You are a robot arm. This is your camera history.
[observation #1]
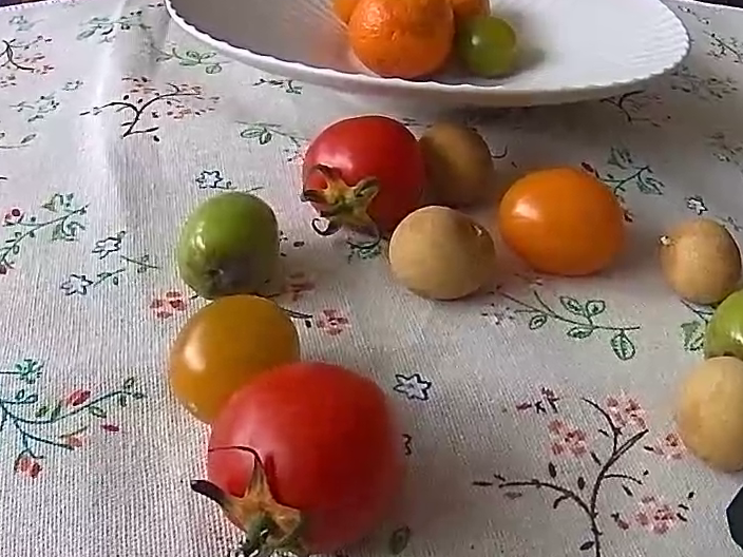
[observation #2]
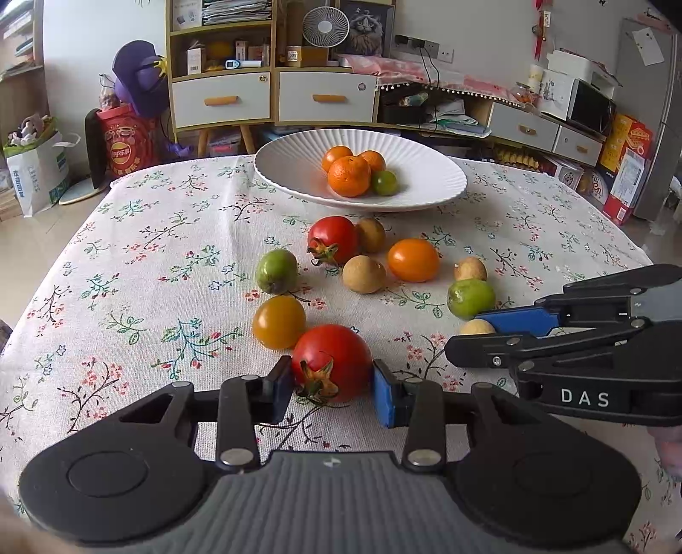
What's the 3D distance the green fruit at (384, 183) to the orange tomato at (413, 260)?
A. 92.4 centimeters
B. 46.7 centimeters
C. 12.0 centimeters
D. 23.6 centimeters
C
